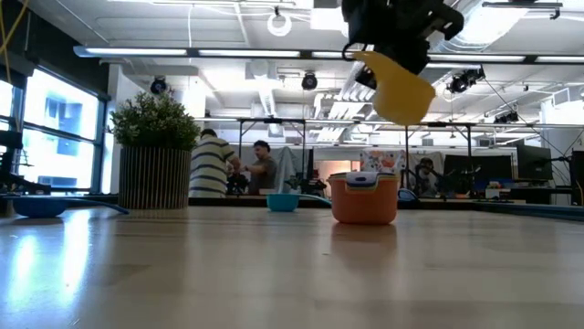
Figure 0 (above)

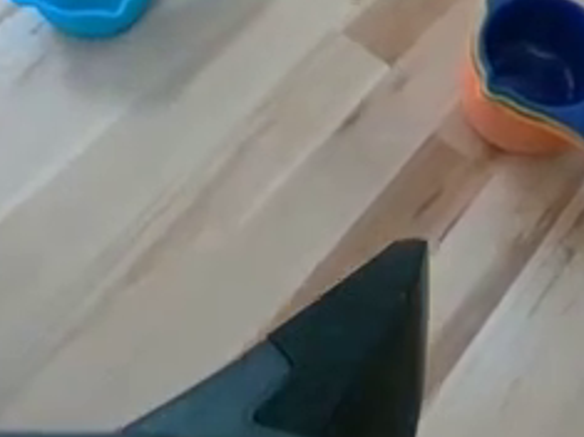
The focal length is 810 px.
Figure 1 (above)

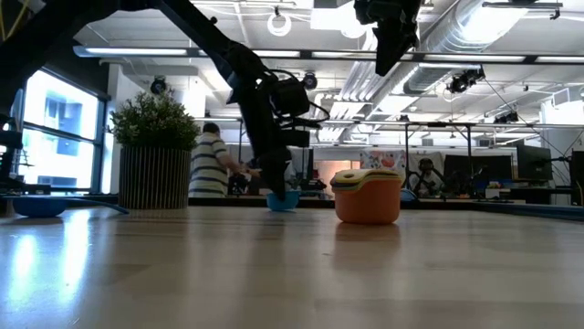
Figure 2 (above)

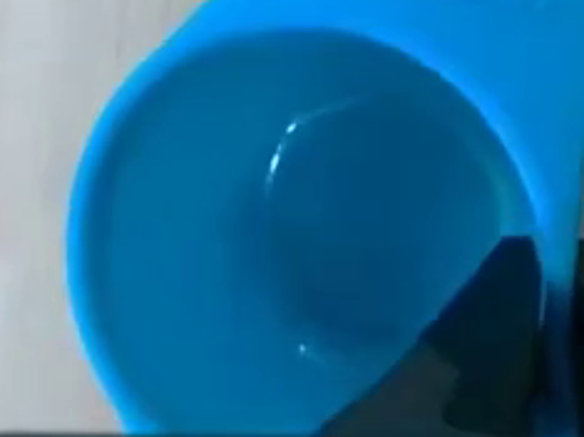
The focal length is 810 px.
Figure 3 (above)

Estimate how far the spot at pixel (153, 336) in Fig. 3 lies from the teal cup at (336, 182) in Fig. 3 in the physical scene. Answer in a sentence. The real-world distance between the teal cup at (336, 182) in Fig. 3 and the spot at pixel (153, 336) in Fig. 3 is approximately 0.033m.
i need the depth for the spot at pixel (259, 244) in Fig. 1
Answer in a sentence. The range from the camera to the spot at pixel (259, 244) in Fig. 1 is 0.440m.
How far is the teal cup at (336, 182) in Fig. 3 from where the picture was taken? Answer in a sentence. Measured from the camera, the teal cup at (336, 182) in Fig. 3 is 0.124m away.
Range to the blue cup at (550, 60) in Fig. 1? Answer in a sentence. Judging by eye, the blue cup at (550, 60) in Fig. 1 is 0.449m from the camera.
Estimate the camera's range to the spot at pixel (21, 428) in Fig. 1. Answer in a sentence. The spot at pixel (21, 428) in Fig. 1 has a depth from the camera of 0.410m.
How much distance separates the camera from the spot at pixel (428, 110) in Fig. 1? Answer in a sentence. The image puts the spot at pixel (428, 110) in Fig. 1 at a depth of 0.468m.
